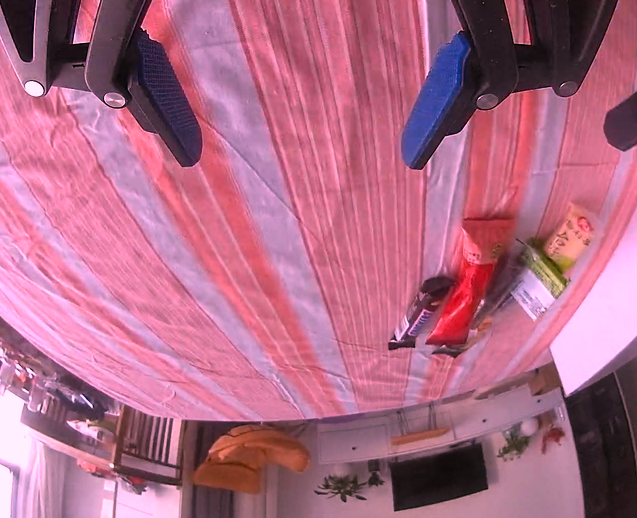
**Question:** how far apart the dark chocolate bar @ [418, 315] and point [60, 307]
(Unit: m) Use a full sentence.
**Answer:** The 3D distance between the dark chocolate bar @ [418, 315] and point [60, 307] comes to 0.386 m.

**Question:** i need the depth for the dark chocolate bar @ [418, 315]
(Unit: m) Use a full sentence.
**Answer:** The dark chocolate bar @ [418, 315] sits 0.258 m from the camera.

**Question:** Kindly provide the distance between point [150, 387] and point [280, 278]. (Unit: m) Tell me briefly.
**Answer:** Straight-line distance, point [150, 387] to point [280, 278]: 0.388 m.

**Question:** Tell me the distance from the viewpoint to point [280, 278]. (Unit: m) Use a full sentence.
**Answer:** Looking through the camera, point [280, 278] is about 0.237 m away.

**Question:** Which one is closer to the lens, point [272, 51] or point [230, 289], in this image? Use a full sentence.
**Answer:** For point [272, 51] versus point [230, 289], closer to the camera is point [272, 51].

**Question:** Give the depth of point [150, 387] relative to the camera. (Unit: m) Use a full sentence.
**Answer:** Point [150, 387] is at a depth of 0.441 m.

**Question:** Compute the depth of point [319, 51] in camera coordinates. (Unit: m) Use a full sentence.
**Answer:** Point [319, 51] is at a depth of 0.119 m.

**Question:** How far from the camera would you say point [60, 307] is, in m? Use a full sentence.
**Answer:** The picture puts point [60, 307] at a depth of 0.264 m.

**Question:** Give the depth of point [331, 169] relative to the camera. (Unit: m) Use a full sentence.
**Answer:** Looking through the camera, point [331, 169] is about 0.168 m away.

